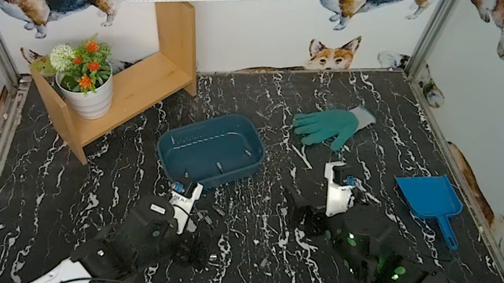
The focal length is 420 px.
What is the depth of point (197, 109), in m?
1.158
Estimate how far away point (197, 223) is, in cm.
94.3
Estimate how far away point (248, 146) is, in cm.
106.9
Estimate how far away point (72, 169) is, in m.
1.040
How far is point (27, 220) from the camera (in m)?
0.957
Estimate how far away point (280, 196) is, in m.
0.985
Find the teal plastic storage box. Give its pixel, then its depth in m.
(194, 155), 1.076 m
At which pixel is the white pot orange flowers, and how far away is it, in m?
(84, 78), 0.945 m
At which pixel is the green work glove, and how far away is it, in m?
(341, 125), 1.104 m
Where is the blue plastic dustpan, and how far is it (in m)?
(434, 196), 0.974 m
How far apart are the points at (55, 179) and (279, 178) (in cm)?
54.3
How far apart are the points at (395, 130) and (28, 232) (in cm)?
94.2
